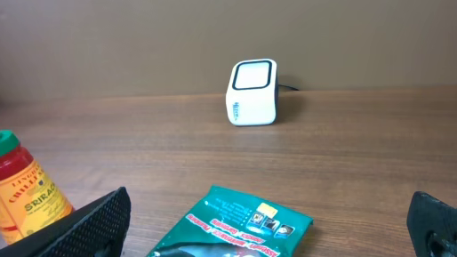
[request] how far forward must the claw go to be level with the bottle at 28,203
[reply] 5.2 in
[request] how far forward must the claw go to be level with the green pouch at 237,228
[reply] 5.7 in
[request] how far is the green pouch at 237,228 off the gripper line vertically in the hand cam
[reply] 6.9 in down
